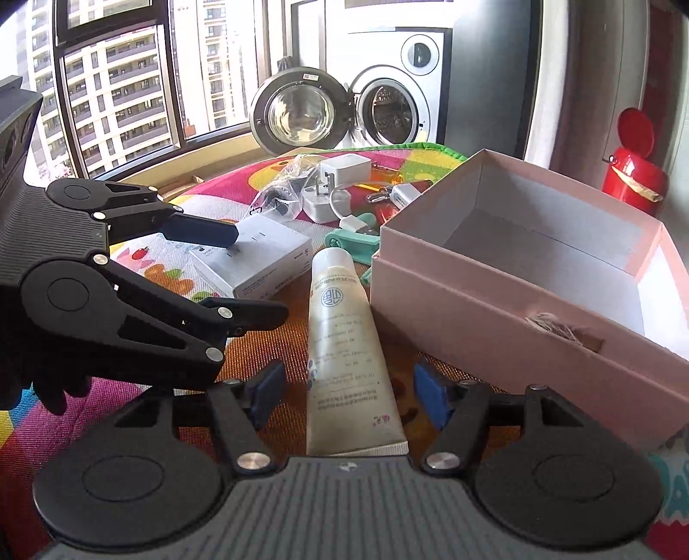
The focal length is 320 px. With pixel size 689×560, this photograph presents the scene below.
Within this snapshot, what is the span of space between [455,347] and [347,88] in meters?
1.612

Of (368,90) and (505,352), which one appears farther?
(368,90)

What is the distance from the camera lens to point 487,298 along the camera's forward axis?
13.2 cm

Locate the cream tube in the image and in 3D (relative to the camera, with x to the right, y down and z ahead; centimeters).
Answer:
(345,340), at (-0.2, 2.5, 15.7)

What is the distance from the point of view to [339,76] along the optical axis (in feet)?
4.568

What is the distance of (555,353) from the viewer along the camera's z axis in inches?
4.77

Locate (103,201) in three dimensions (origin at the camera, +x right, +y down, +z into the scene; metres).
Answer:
(-0.141, -0.051, 0.139)

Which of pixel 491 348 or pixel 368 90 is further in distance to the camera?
pixel 368 90

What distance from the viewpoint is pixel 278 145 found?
1.476 m

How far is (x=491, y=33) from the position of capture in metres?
0.768

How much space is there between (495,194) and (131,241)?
1.212ft

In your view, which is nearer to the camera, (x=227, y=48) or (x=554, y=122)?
(x=554, y=122)

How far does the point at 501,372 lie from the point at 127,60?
7.535 ft

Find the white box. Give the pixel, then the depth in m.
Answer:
(254, 254), 0.211 m

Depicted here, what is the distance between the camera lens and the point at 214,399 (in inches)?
3.06

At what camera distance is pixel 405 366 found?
0.171 meters

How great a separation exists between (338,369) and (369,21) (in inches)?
62.98

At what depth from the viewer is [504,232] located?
10.71 inches

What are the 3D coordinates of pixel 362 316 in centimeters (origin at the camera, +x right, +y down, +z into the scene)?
(0.7, 1.4, 17.0)
